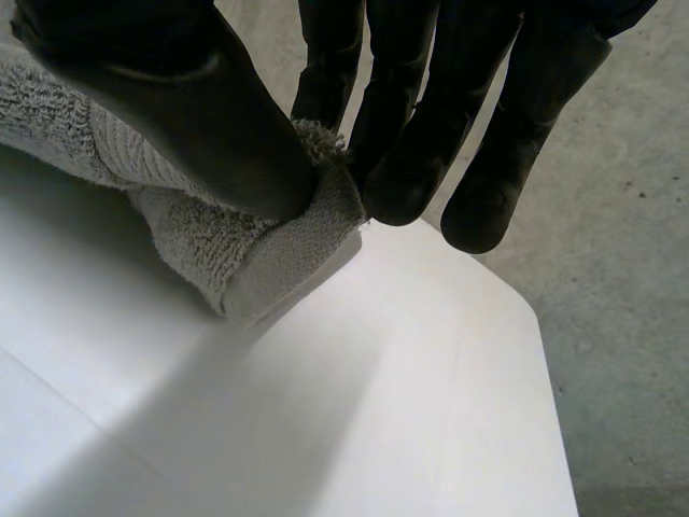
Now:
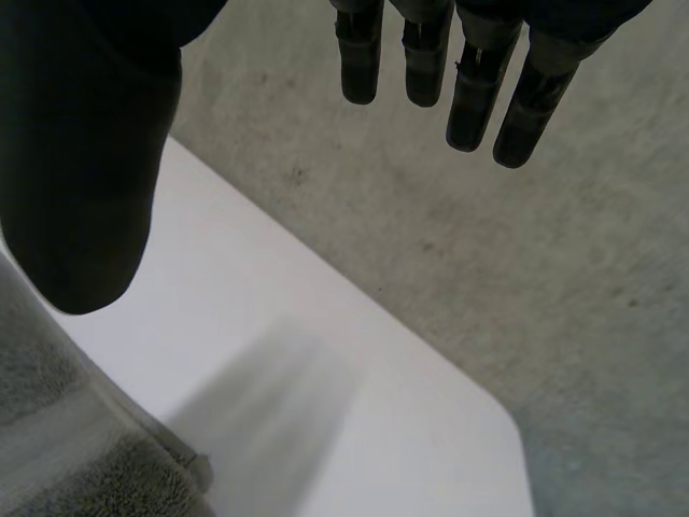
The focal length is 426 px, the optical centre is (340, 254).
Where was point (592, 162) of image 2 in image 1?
[608, 62]
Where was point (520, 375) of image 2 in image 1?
[538, 267]
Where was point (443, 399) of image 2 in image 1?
[469, 280]
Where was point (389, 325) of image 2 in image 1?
[420, 225]
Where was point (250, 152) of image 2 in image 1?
[288, 73]
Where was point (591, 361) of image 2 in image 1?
[602, 250]
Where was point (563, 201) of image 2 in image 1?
[580, 102]
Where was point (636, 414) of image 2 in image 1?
[642, 296]
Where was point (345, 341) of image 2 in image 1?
[384, 230]
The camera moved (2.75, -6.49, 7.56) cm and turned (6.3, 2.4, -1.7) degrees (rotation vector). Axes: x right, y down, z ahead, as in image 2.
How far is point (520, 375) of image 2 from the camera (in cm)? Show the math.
Match in image 1: (538, 267)
Lens distortion: small
Without the rotation = (538, 267) rotated by (-6.3, -2.4, 1.7) degrees = (517, 319)
Parallax in y = 319 - 375 = -56 px
Pixels from centre = 319 - 254 = 65 px
Depth = (focal length * move down - pixels from centre * move ahead) / parallax = (426 * (-6.49) - 65 * 7.56) / (-56) = (-2764.74 - 491.4) / (-56) = -3256.14 / (-56) = 58.1 cm
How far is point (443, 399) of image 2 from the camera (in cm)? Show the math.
Match in image 1: (469, 280)
Lens distortion: small
Without the rotation = (469, 280) rotated by (-6.3, -2.4, 1.7) degrees = (450, 331)
Parallax in y = 331 - 399 = -68 px
Pixels from centre = 331 - 254 = 77 px
Depth = (focal length * move down - pixels from centre * move ahead) / parallax = (426 * (-6.49) - 77 * 7.56) / (-68) = (-2764.74 - 582.12) / (-68) = -3346.86 / (-68) = 49.2 cm
